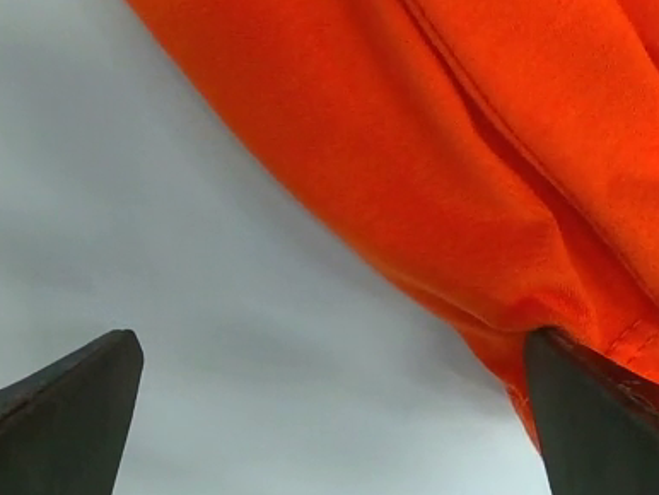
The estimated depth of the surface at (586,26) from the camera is 12.9 centimetres.
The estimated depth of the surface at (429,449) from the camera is 18.8 centimetres.
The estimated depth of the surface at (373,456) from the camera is 19.0 centimetres.
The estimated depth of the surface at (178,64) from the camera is 13.8 centimetres.
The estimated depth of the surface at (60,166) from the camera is 15.7 centimetres.
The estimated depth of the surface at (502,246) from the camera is 14.0 centimetres.
